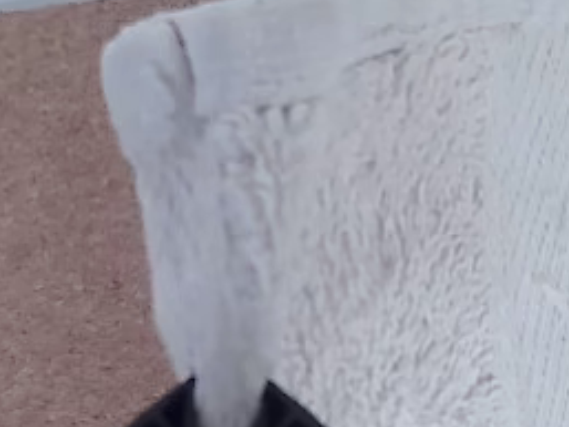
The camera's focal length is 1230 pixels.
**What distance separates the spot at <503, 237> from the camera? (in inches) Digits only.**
7

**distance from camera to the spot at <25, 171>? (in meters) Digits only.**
0.25

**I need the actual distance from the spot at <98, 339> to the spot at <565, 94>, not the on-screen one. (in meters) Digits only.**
0.11

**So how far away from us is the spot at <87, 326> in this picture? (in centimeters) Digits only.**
24

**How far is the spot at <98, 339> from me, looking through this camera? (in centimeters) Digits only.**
24

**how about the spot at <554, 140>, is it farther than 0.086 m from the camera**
Yep

